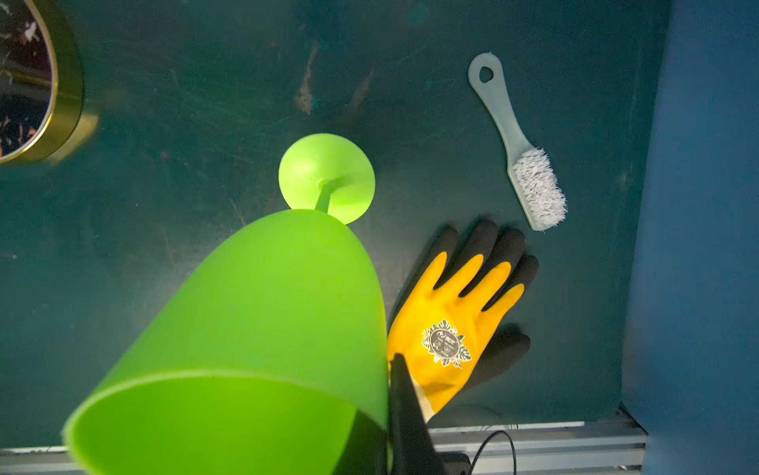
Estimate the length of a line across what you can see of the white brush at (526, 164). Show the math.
Actual span: about 16.5 cm
Opposite edges: (479, 54), (554, 226)
Span in the image = sqrt((554 - 479)^2 + (226 - 54)^2) = 188 px
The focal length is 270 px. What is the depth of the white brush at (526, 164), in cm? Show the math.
Depth = focal length * actual span / span in the image = 270 * 16.5 / 188 = 23.7 cm
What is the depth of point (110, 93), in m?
0.231
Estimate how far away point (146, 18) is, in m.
0.223
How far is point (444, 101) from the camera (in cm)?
24.7
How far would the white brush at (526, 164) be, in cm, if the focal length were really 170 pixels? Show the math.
Depth = focal length * actual span / span in the image = 170 * 16.5 / 188 = 14.9 cm
